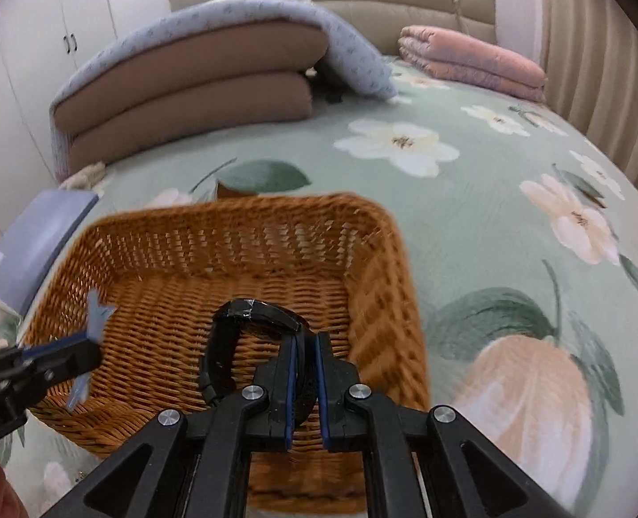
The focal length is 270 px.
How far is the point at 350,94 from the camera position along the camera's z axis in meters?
0.57

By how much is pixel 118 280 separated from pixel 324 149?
0.31m

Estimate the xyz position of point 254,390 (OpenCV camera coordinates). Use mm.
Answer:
(-18, 37, 69)

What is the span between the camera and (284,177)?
0.33 metres

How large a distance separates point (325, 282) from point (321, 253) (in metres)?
0.02

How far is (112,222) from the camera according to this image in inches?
7.73

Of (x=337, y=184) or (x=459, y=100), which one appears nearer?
(x=337, y=184)

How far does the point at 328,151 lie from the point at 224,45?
11.36 inches

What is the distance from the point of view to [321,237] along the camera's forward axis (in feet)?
0.65

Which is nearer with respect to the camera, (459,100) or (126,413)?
(126,413)

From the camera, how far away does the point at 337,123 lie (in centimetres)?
44.2

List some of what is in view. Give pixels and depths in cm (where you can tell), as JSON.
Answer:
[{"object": "pink folded quilt", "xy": [471, 58]}, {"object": "clip", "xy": [94, 324]}, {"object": "green floral bedspread", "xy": [484, 187], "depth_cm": 30.0}, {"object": "black wristwatch", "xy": [236, 324]}]

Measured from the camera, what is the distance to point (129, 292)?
0.20m

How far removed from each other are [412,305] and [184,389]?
0.15 meters

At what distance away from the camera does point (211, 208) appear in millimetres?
191

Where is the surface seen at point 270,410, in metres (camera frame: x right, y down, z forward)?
(-0.013, 0.041, 0.065)

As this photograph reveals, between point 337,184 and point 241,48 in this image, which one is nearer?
point 337,184

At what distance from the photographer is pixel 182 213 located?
0.629 feet
